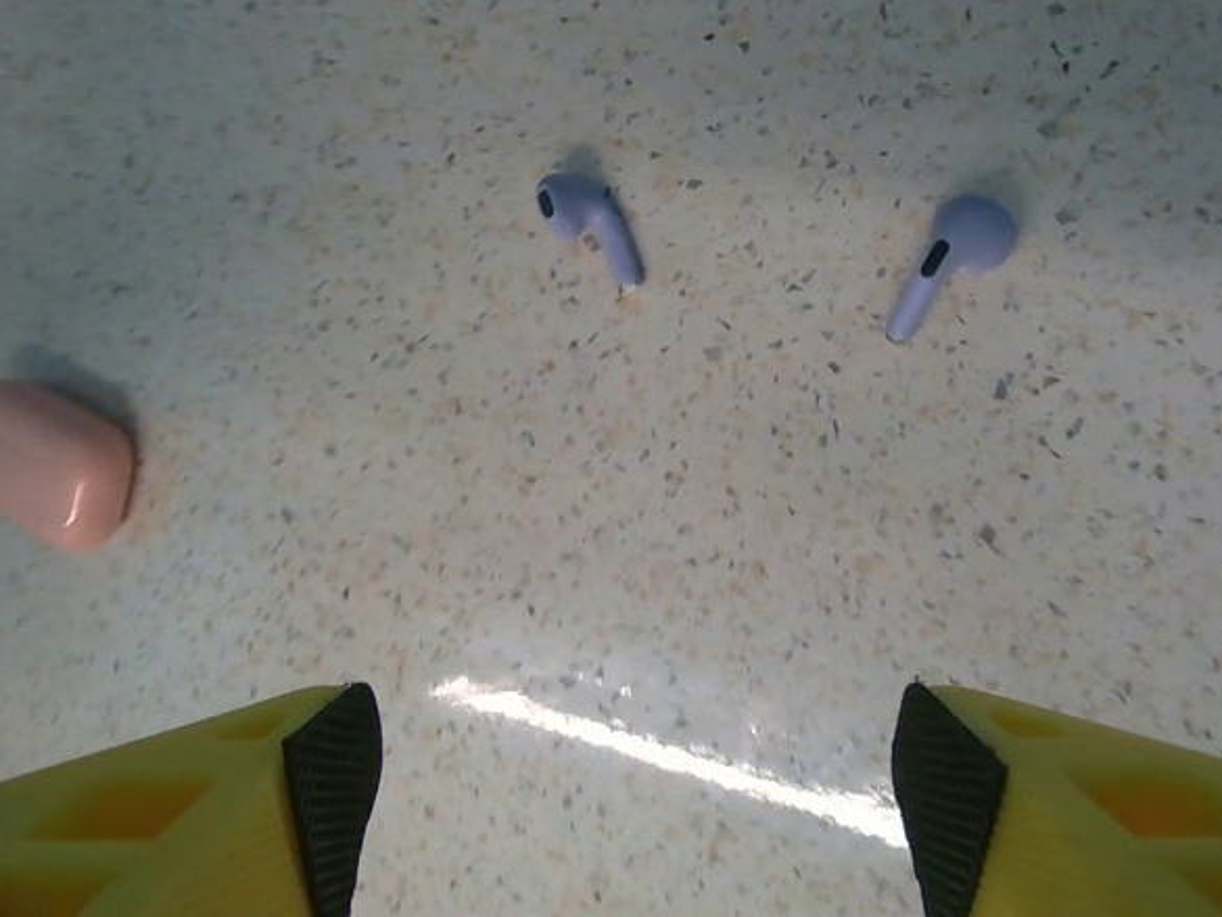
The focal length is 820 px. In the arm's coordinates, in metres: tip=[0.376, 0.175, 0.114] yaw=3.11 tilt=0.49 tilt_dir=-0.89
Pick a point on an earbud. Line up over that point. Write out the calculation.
Earbud: pixel (573, 201)
Going straight down, the gripper lands at: (778, 529)
Error right in the picture ≈ -0.045 m
Error up in the picture ≈ 0.077 m
Picture right, in the arm's axes = (cos(yaw), sin(yaw)) = (cos(3.11), sin(3.11)) = (-1.000, 0.032)
Picture up, in the arm's axes = (-sin(yaw), cos(yaw)) = (-0.032, -1.000)
Move = error right * picture right + error up * picture up = -0.045 * (-1.000, 0.032) + 0.077 * (-0.032, -1.000) = (0.043, -0.078) m
Goal = tip + move = (0.376, 0.175) + (0.043, -0.078) = (0.419, 0.097) m
Distance to move = sqrt(0.043^2 + (-0.078)^2) = 0.089 m
Lined up before the move (within 0.02 m)? 0.089 >= 0.02, so no
